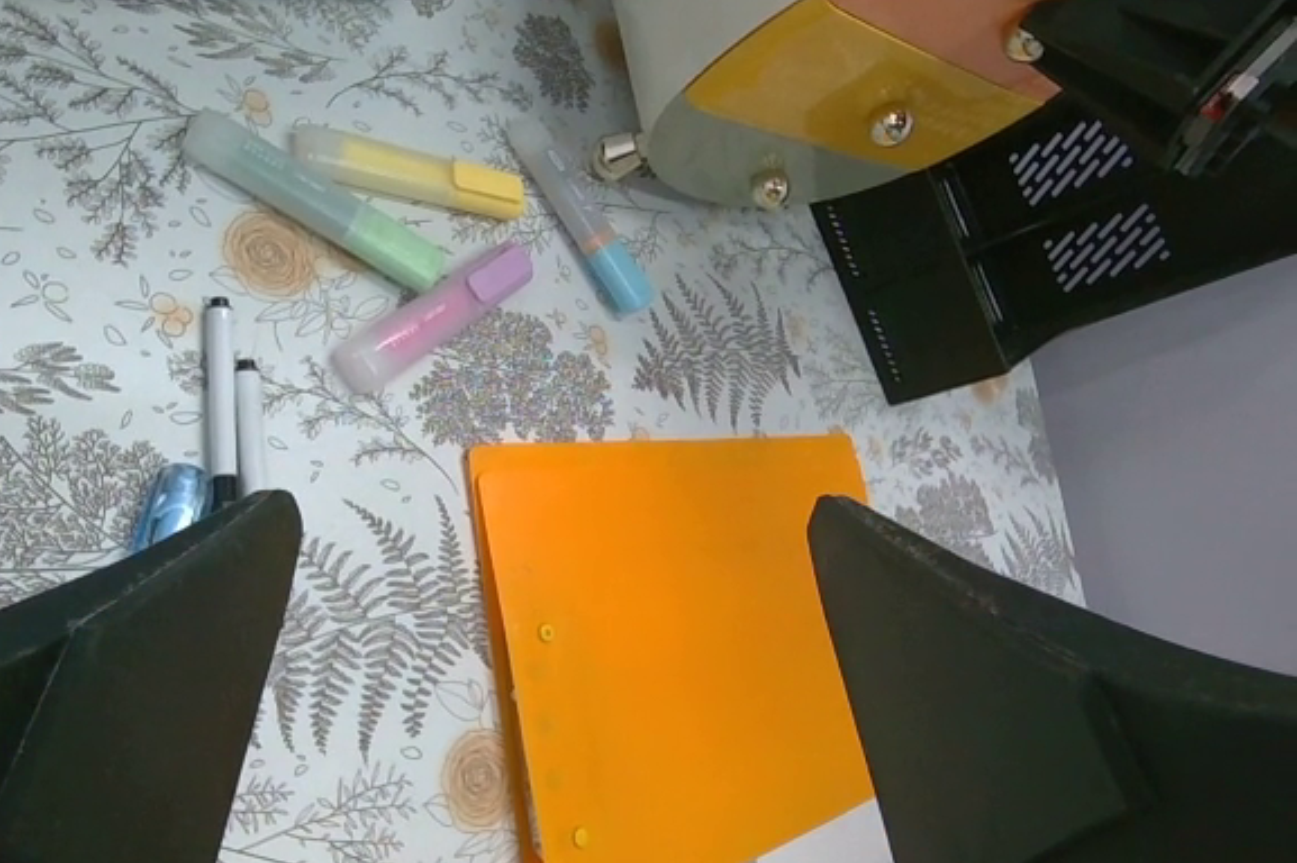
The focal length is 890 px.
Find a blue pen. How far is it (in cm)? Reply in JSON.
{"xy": [556, 171], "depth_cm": 46.7}
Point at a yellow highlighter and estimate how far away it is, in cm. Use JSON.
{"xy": [376, 167], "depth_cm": 39.9}
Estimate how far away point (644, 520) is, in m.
0.456
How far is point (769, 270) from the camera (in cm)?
59.2
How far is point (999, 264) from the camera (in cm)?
79.8
